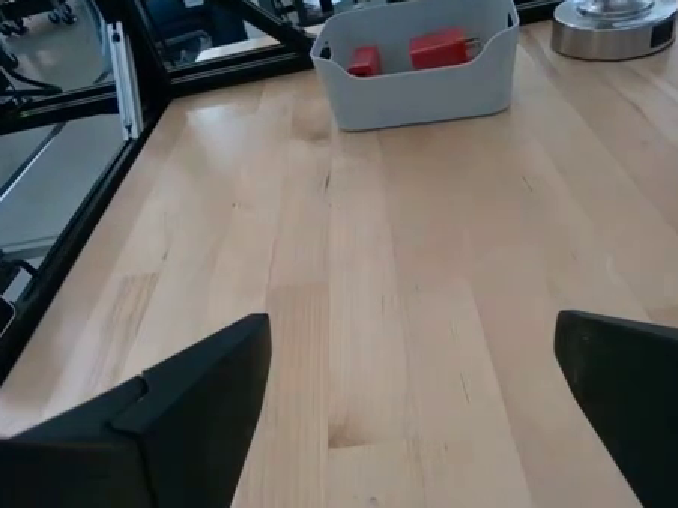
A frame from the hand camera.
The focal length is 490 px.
The vector from pixel (116,215) to the red blocks at (445,50) has a length of 36 centimetres.
The distance between the lens and the red blocks at (445,50) is 47 centimetres.
Depth-wise, pixel (166,56) exceeds pixel (139,256) by 27 centimetres.
Pixel (238,332) lies at roughly 10 centimetres from the camera.
Of pixel (116,215) and pixel (154,284), nearest the camera position is pixel (154,284).
